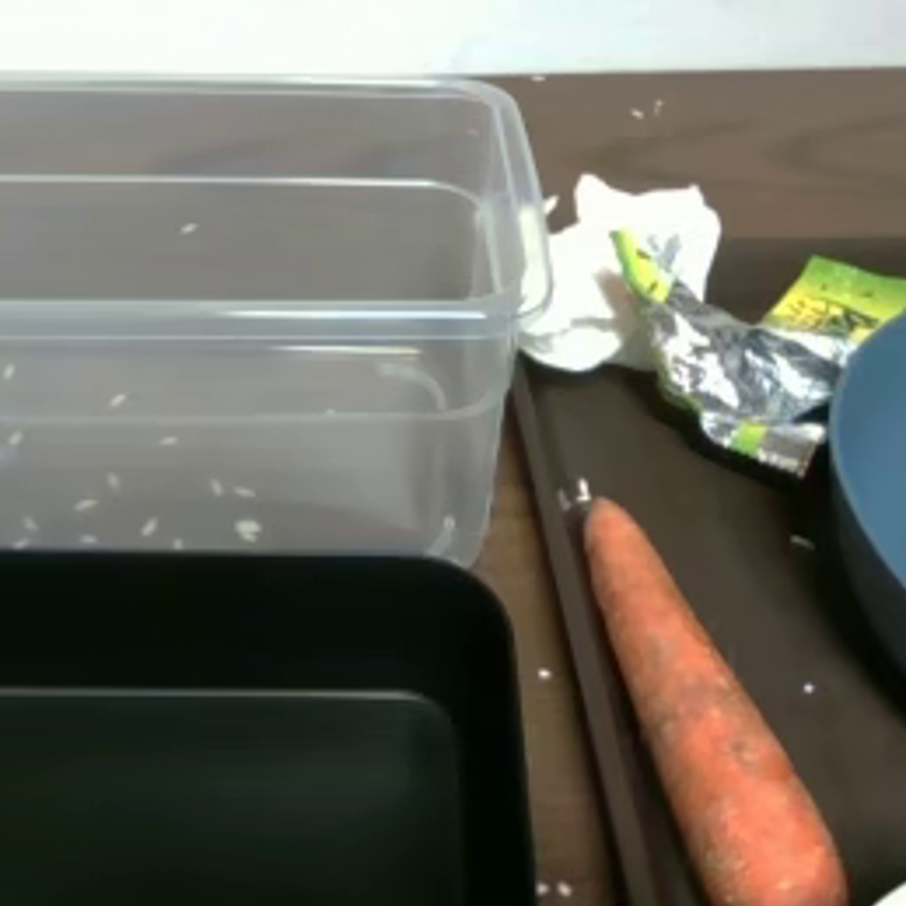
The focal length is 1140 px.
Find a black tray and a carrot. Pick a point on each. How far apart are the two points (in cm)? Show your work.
Black tray: pixel (187, 746), depth ≈ 27.2 cm
Carrot: pixel (753, 830), depth ≈ 23.2 cm
Gap across the image ≈ 12.5 cm
Depth gap = 27.2 - 23.2 = 4.0 cm
Distance = √(gap across the image² + depth gap²) = √(12.5² + 4.0²) = 13.1 cm
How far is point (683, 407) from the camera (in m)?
0.354
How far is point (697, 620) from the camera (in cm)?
28.8
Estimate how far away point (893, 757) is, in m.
0.275
